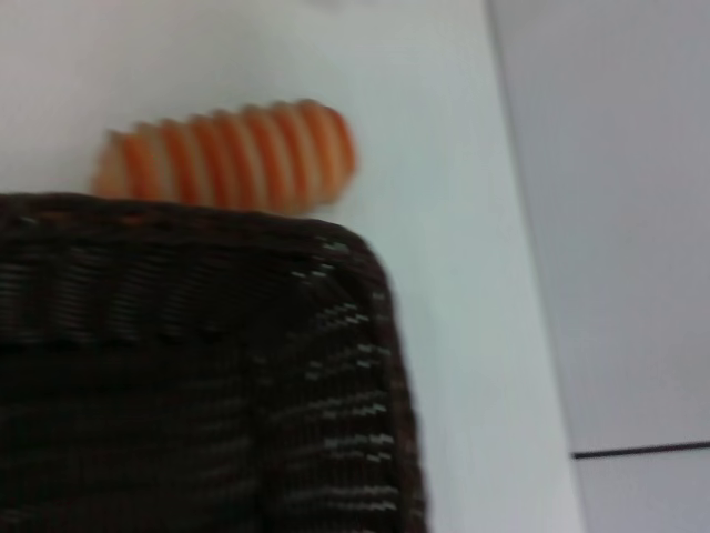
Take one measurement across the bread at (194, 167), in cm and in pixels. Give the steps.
True size ≈ 14.7 cm
Edge pixels: (93, 177), (355, 152)
Apparent size = √((355 − 93)² + (177 − 152)²) = 263 px
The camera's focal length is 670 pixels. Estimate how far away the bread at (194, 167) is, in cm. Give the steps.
Distance from the camera = focal length × true size / apparent size = 670 × 14.7 / 263 = 37.4 cm
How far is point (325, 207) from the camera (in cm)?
41.3
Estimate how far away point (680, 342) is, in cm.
40.2
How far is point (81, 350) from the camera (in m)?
0.309
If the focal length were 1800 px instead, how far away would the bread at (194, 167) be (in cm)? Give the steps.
Distance from the camera = focal length × true size / apparent size = 1800 × 14.7 / 263 = 100.6 cm
